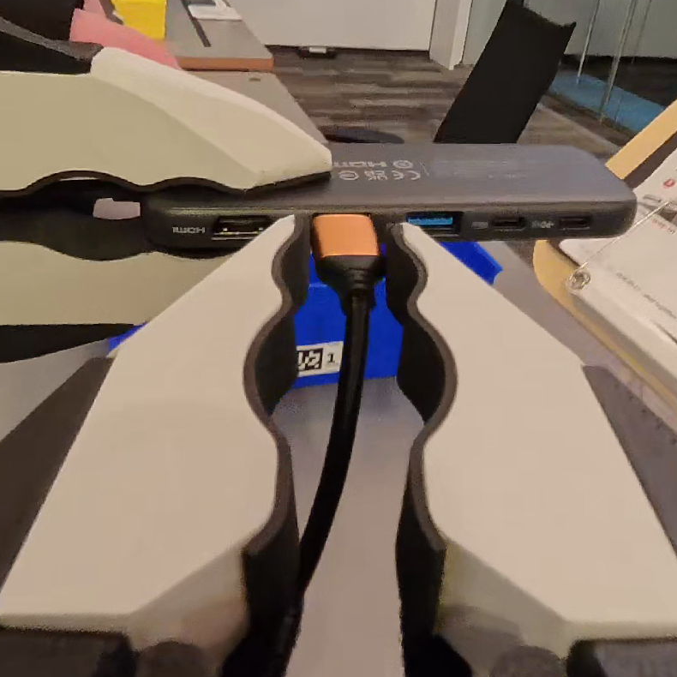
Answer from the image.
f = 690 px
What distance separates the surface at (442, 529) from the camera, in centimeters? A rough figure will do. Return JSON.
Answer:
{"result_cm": 7}
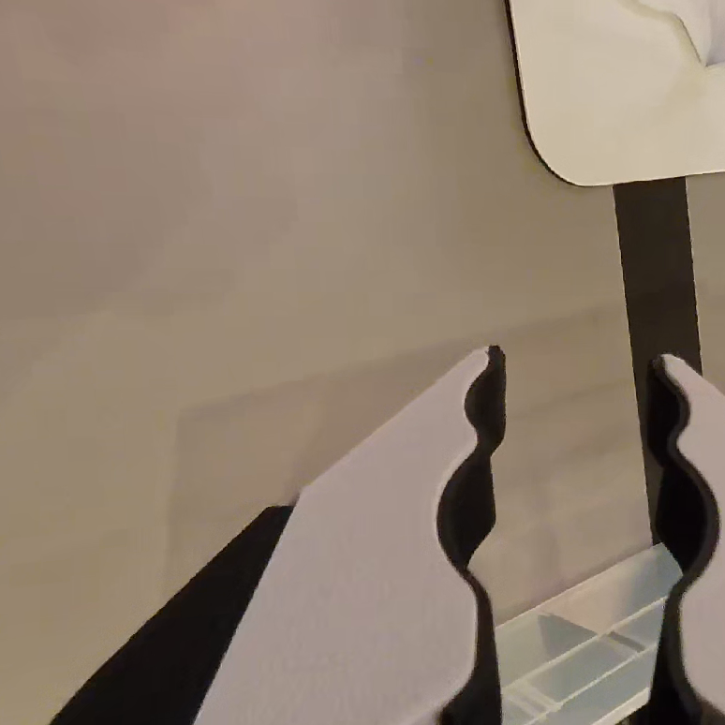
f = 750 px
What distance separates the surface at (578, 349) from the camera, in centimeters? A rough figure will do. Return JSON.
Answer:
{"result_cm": 33}
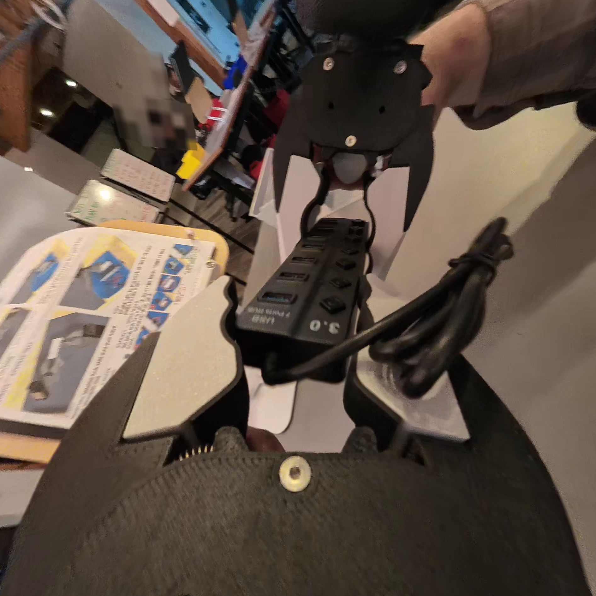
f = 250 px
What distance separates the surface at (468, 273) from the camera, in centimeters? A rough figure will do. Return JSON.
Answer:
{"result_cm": 7}
